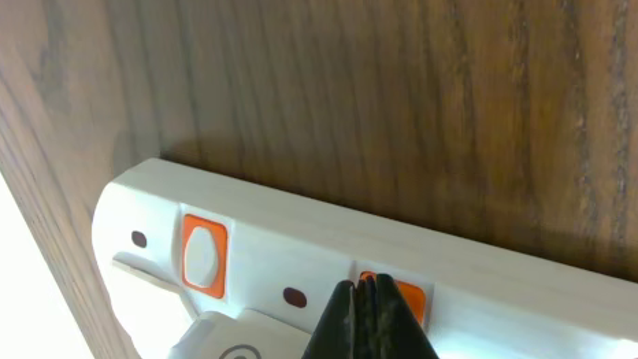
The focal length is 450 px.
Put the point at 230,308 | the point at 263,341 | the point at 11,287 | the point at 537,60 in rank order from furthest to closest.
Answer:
the point at 11,287 → the point at 230,308 → the point at 263,341 → the point at 537,60

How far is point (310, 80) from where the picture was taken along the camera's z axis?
0.357ft

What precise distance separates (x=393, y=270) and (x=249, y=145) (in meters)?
0.056

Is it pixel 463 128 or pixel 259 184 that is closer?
pixel 463 128

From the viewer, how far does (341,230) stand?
0.363 feet

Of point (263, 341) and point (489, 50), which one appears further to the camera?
point (263, 341)

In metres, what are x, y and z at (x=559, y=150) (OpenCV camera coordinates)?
(0.048, -0.006, 0.086)

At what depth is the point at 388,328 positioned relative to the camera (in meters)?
0.074

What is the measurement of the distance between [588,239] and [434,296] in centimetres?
3.5

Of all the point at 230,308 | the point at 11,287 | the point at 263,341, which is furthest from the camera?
the point at 11,287

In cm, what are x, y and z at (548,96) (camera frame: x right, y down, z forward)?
(4.4, -1.6, 8.2)

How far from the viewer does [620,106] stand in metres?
0.077

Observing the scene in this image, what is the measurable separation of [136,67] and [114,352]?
0.652 feet

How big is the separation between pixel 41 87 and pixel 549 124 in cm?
17.6

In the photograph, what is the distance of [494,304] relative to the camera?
0.291 feet

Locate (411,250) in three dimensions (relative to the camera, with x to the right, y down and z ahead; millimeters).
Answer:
(21, 16, 102)

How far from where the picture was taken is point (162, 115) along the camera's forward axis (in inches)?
5.68

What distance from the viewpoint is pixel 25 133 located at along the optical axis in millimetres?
197

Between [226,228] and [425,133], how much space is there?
0.190ft

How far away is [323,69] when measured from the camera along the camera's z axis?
10.5 centimetres

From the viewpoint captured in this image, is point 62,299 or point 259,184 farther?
point 62,299

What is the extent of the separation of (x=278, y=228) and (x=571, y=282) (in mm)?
68

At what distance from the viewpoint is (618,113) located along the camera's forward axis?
0.255 ft
